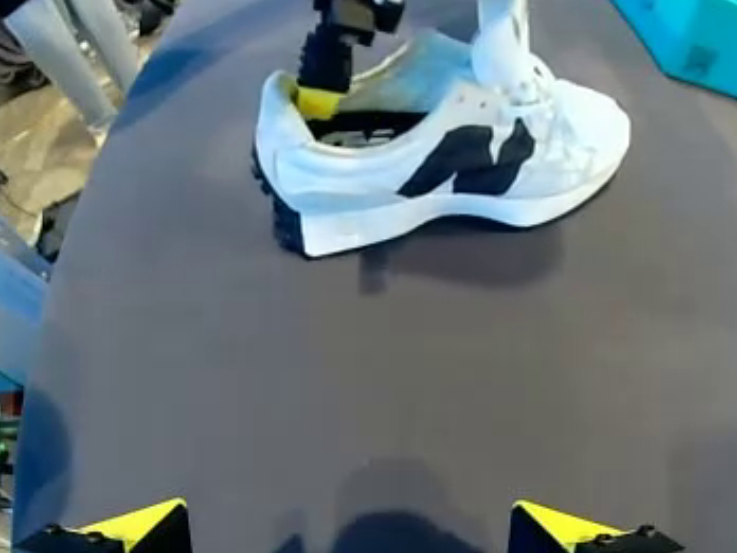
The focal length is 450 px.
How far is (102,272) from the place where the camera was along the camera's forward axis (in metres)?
0.332

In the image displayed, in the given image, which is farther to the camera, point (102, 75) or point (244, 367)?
point (102, 75)

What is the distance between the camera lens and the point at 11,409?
0.721m

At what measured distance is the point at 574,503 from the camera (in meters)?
0.228

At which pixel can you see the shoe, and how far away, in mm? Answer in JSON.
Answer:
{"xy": [460, 145], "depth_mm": 258}

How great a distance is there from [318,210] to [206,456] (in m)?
0.176

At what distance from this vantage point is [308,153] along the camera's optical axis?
0.249 metres

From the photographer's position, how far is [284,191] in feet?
0.886

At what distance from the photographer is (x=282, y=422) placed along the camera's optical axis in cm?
26.5

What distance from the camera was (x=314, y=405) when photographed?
26.9cm

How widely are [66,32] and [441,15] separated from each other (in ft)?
4.732

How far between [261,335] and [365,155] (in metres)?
0.137

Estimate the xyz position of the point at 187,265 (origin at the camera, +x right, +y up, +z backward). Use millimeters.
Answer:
(-139, 11, -326)

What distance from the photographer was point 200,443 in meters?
0.261

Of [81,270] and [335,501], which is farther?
[81,270]

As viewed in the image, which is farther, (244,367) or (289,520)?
(244,367)

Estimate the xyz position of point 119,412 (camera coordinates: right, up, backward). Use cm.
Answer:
(-18.0, -9.2, -27.4)

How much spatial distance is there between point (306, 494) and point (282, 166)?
0.650ft
